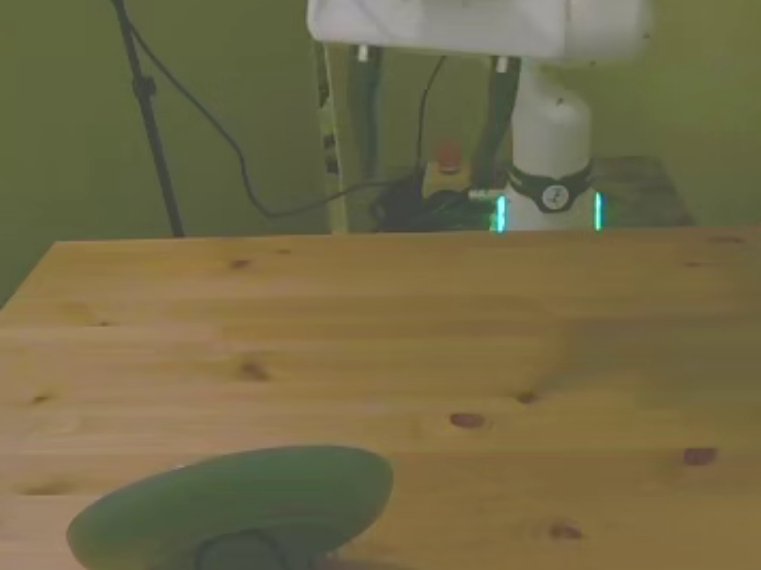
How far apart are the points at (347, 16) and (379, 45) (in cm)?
3.2
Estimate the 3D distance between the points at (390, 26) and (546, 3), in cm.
11.6
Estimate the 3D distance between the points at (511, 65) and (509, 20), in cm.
3.2
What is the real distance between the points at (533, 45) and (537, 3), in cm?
2.9
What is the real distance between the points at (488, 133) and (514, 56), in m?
0.06
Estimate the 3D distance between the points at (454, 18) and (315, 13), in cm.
10.8
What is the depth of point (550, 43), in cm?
59.3
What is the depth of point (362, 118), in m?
0.64
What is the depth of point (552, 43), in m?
0.59
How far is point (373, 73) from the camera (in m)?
0.64
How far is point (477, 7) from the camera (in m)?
0.60
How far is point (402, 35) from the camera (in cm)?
61.9
